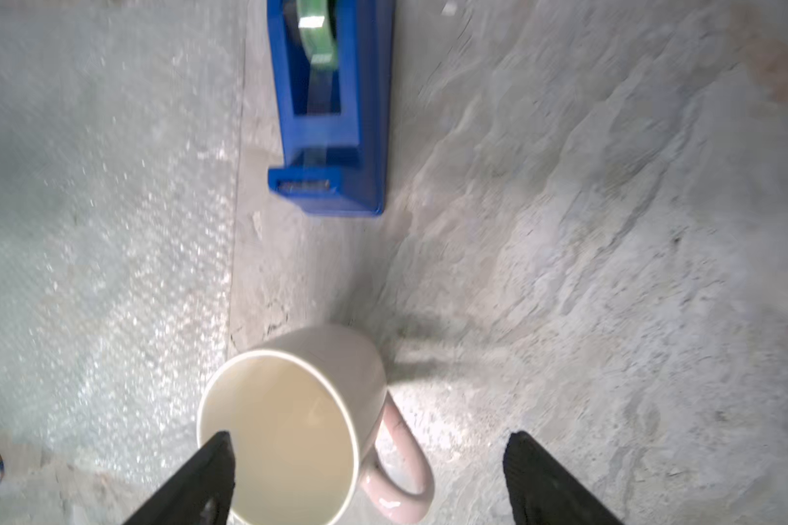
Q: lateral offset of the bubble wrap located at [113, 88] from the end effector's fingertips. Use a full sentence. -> Lining my fingers up with the bubble wrap located at [113, 88] takes a sideways move of 9.1 inches to the left.
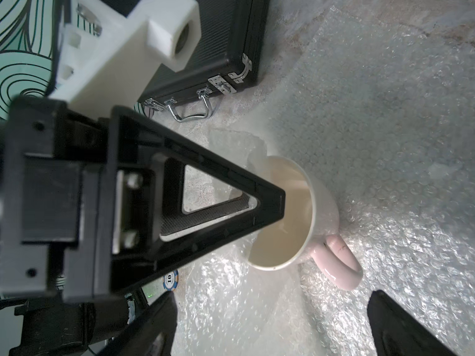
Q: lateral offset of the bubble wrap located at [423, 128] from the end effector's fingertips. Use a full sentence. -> Lining my fingers up with the bubble wrap located at [423, 128] takes a sideways move of 5.9 inches to the right.
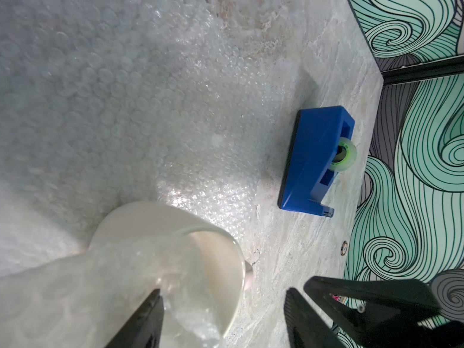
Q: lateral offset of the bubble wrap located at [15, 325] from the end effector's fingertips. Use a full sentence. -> Lining my fingers up with the bubble wrap located at [15, 325] takes a sideways move of 5.6 inches to the left.
